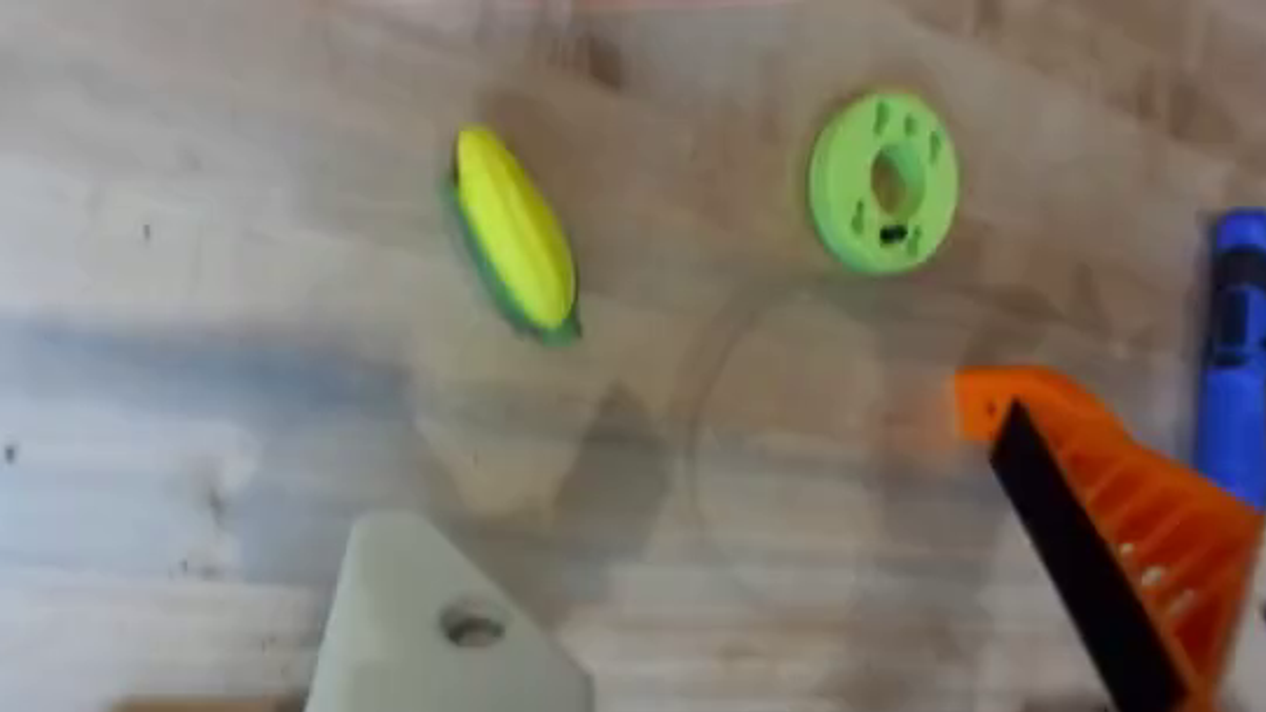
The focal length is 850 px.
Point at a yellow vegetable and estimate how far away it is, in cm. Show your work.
Position in the image: (511, 226)
Edges: (468, 124), (559, 342)
Size in the image = √((559 − 468)² + (342 − 124)²) = 236 px
Real size ≈ 10.0 cm
Distance = focal length × real size ÷ size in the image = 850 × 10.0 ÷ 236 = 36.0 cm
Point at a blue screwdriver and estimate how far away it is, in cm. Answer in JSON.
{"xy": [1243, 352], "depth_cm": 56.2}
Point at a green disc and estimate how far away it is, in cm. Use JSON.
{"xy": [881, 179], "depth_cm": 45.6}
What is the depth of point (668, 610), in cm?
41.9
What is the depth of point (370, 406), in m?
0.36
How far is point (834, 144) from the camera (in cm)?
43.2
